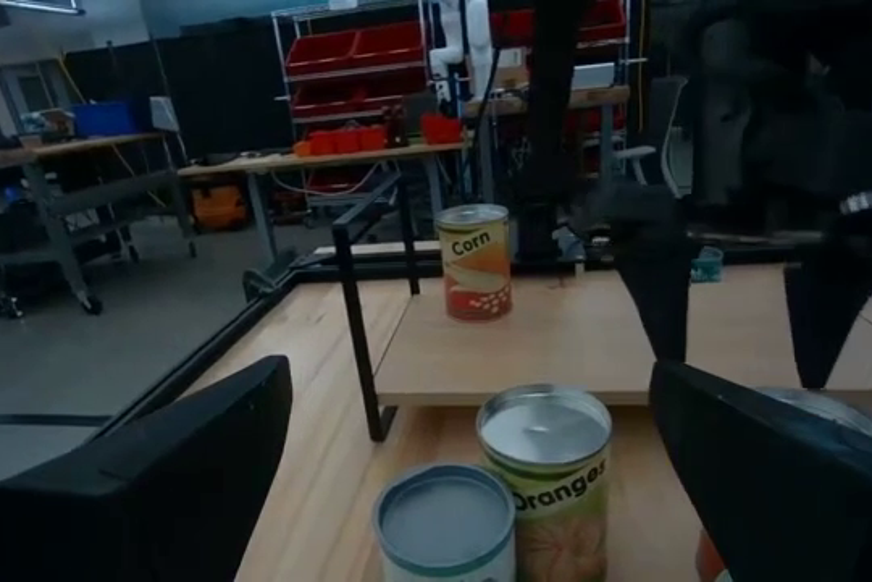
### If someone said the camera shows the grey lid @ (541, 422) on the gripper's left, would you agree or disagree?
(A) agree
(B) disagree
B

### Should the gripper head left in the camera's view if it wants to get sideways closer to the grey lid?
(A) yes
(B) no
B

